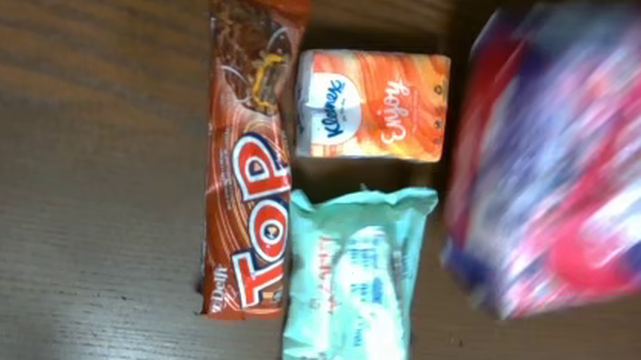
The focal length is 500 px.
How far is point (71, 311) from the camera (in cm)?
26.8
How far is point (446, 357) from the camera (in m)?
0.325
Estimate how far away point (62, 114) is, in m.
0.242
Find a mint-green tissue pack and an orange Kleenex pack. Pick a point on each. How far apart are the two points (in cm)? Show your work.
Mint-green tissue pack: at (357, 234), depth ≈ 25.4 cm
Orange Kleenex pack: at (369, 94), depth ≈ 24.3 cm
Difference across the image ≈ 6.8 cm
Depth difference = 25.4 − 24.3 = 1.1 cm
Straight-line distance = √(difference across the image² + depth difference²) = √(6.8² + 1.1²) = 6.9 cm
